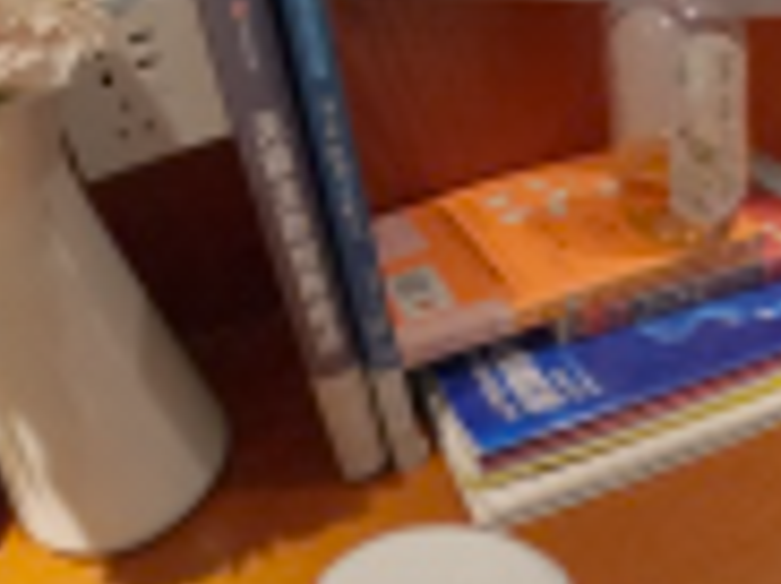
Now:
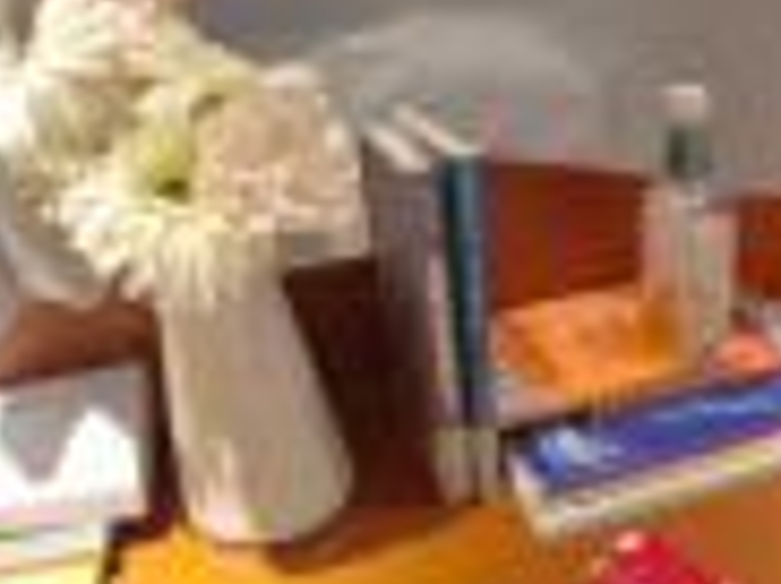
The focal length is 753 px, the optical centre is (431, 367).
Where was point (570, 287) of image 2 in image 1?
[522, 162]
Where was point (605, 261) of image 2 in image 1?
[568, 126]
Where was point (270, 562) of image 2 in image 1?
[111, 579]
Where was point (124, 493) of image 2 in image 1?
out of view
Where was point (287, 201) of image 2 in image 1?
out of view
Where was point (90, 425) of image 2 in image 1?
out of view
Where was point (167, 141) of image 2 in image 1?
out of view
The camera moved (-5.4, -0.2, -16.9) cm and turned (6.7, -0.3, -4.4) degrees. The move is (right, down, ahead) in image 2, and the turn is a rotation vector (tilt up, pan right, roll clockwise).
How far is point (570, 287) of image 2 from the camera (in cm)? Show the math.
Same point in image 1: (522, 162)
Lens distortion: small
Without the rotation = (522, 162) rotated by (-6.7, 0.3, 4.4) degrees = (536, 261)
Disparity in x = 536 - 570 = -34 px
Pixels from centre = 536 - 431 = 105 px
Depth = (focal length · move right - pixels from centre · move ahead) / disparity = (753 · (-5.4) - 105 · (-16.9)) / (-34) = (-4066.2 - (-1774.5)) / (-34) = -2291.7 / (-34) = 67.4 cm
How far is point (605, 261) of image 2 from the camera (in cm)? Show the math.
Same point in image 1: (568, 126)
Lens distortion: too large to triangulate
Depth ≈ 66.3 cm
